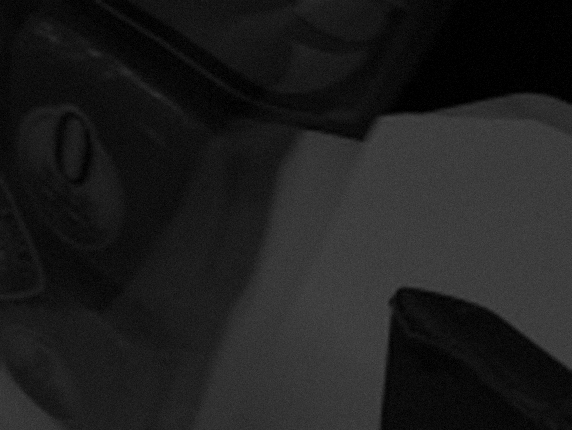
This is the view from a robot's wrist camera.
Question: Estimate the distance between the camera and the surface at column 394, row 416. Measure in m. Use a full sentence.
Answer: The camera's distance to the surface at column 394, row 416 comes out to 0.112 m.

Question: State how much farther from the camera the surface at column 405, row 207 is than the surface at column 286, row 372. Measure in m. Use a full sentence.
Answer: Compared with the surface at column 286, row 372, the surface at column 405, row 207 is farther from the lens by 0.134 m.

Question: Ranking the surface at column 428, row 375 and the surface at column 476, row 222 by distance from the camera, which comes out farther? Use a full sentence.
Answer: Looking at the surface at column 428, row 375 and the surface at column 476, row 222, the one further back is the surface at column 476, row 222.

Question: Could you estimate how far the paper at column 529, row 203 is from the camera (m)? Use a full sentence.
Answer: The depth of the paper at column 529, row 203 is 0.494 m.

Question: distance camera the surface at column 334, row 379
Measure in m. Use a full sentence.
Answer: The surface at column 334, row 379 lies at roughly 0.348 m from the camera.

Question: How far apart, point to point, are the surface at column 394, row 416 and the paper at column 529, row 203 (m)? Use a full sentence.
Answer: The straight-line distance between the surface at column 394, row 416 and the paper at column 529, row 203 is 0.401 m.

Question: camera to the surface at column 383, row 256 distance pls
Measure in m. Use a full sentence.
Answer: Measured from the camera, the surface at column 383, row 256 is 0.437 m away.

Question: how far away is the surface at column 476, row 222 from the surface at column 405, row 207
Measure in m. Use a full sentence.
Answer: The actual distance between the surface at column 405, row 207 and the surface at column 476, row 222 is close to 0.039 m.

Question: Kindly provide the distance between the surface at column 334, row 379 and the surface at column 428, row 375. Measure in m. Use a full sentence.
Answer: From the surface at column 334, row 379 to the surface at column 428, row 375 it is 0.255 m.

